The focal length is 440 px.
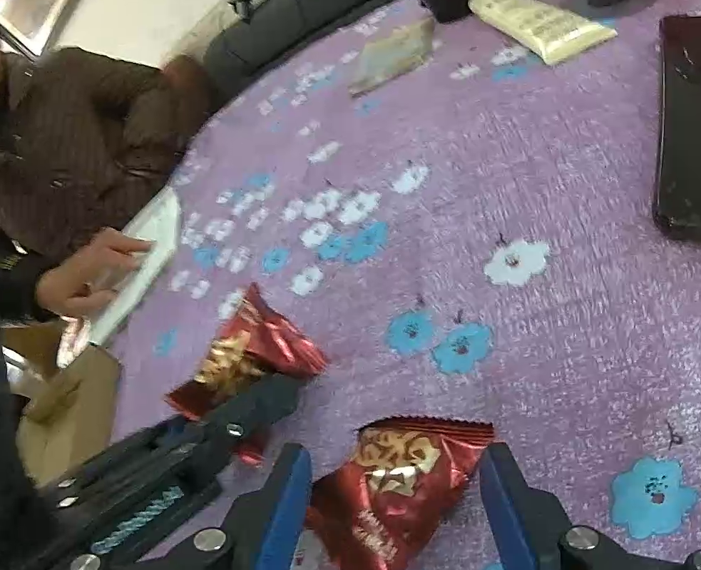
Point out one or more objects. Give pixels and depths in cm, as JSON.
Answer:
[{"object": "held packet", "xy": [247, 356], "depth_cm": 18.2}, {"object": "cardboard box", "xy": [63, 399], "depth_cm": 40.3}]

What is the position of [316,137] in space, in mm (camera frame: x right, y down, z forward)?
(-31, -127, 361)

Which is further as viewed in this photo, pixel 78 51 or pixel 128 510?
pixel 78 51

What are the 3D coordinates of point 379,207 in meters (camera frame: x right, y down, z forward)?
(0.016, -0.043, 0.241)

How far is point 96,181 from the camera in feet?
2.185

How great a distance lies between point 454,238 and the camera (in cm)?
19.3

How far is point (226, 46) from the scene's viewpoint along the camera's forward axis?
4.801 ft

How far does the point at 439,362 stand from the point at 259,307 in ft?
0.277

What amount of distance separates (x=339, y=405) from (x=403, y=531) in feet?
0.253

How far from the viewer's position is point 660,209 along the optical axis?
12.4 centimetres

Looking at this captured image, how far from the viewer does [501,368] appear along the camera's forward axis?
0.142m

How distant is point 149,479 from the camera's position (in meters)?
0.111

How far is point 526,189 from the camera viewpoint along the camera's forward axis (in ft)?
0.594

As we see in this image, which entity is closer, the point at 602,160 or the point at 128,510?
the point at 128,510

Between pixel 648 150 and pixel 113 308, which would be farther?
pixel 113 308

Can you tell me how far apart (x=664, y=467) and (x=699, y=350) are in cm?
3.8

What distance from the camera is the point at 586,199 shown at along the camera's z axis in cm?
15.7

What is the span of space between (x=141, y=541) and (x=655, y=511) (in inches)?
5.66
